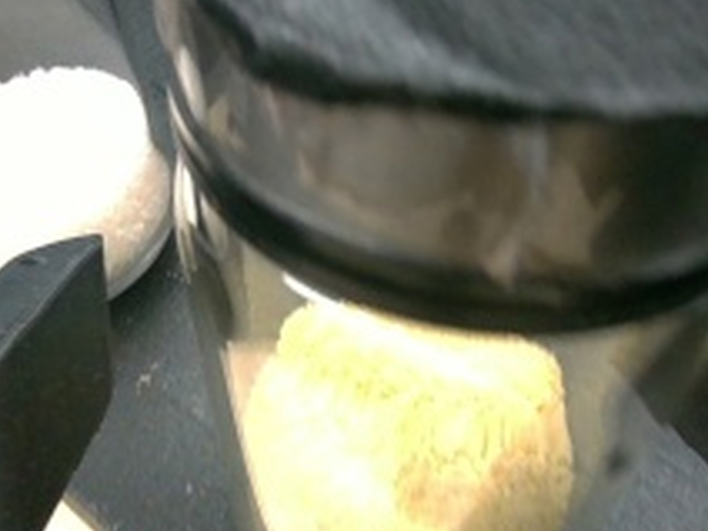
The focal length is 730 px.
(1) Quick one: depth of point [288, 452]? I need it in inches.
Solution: approx. 3.0 inches
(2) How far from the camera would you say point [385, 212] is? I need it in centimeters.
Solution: approx. 4.6 centimeters
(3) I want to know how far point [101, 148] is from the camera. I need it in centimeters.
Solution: approx. 13.4 centimeters
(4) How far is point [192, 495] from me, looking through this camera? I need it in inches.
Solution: approx. 5.2 inches
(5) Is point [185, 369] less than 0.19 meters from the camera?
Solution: yes
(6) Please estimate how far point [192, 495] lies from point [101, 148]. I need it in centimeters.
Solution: approx. 6.6 centimeters
